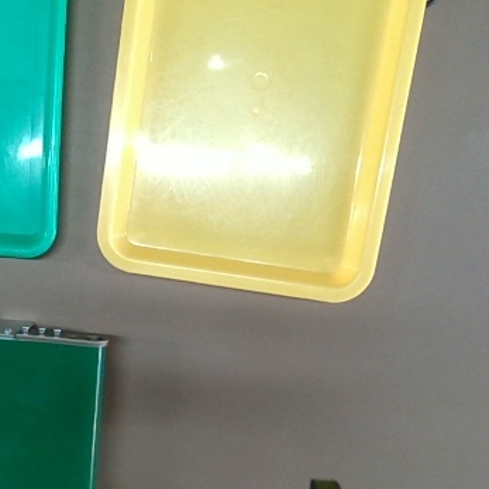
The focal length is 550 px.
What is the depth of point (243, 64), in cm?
51.5
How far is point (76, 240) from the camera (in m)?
0.543
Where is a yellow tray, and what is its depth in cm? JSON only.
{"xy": [265, 65], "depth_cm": 51.5}
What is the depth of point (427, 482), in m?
0.572
